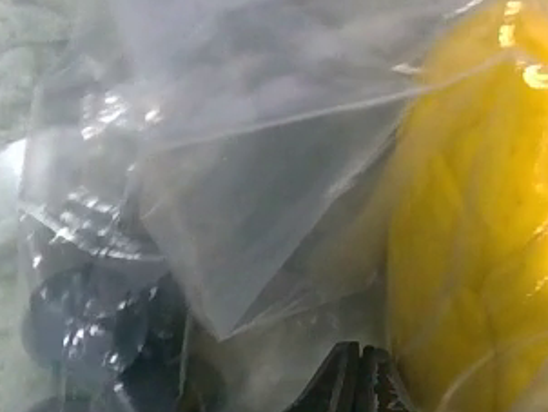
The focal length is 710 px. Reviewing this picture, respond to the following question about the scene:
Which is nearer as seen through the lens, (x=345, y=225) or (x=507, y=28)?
(x=507, y=28)

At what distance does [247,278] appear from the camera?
0.464ft

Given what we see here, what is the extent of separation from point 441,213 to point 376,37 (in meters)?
0.03

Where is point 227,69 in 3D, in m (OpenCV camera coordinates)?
(-0.007, -0.022, 0.124)

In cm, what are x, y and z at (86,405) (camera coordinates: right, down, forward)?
(-3.5, 3.8, 13.8)

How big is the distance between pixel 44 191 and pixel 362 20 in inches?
2.38

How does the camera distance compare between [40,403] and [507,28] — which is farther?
[40,403]

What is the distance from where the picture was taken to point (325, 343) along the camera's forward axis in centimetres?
15.3

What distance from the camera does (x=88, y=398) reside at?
0.14 m

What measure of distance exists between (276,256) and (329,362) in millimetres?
24

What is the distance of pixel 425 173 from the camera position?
0.13 meters

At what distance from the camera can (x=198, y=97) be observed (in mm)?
125

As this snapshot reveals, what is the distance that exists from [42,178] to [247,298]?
4.4 centimetres

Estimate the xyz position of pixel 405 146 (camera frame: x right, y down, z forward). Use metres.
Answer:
(0.024, -0.011, 0.131)

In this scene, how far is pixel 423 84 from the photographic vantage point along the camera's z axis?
4.98 inches

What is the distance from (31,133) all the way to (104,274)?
2.8 centimetres

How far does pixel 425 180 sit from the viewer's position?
0.423 feet

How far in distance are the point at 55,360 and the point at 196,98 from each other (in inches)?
2.20

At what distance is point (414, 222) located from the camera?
13.2cm

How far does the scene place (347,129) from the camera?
13.1 cm
